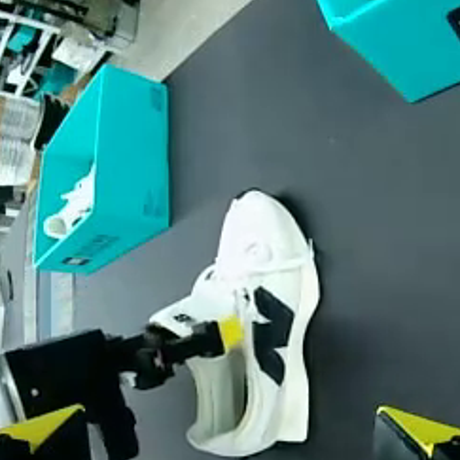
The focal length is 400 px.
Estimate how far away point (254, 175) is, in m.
0.506
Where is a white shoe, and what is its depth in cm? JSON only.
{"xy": [264, 281], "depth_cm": 40.6}
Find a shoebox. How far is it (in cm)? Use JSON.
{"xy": [112, 135], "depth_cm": 60.3}
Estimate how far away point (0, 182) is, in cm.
256.6
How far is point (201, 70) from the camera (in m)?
0.630
